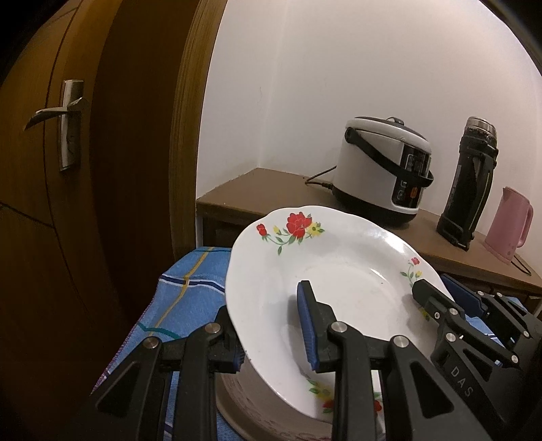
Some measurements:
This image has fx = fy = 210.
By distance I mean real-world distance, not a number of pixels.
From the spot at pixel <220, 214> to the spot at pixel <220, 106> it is 19.0 centimeters.
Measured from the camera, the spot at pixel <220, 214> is 33.4 centimeters away.
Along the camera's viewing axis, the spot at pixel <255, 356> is 6.9 centimeters out.
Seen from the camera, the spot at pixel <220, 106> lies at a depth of 30.1 centimeters.
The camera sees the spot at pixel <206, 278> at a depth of 23.2 centimeters.
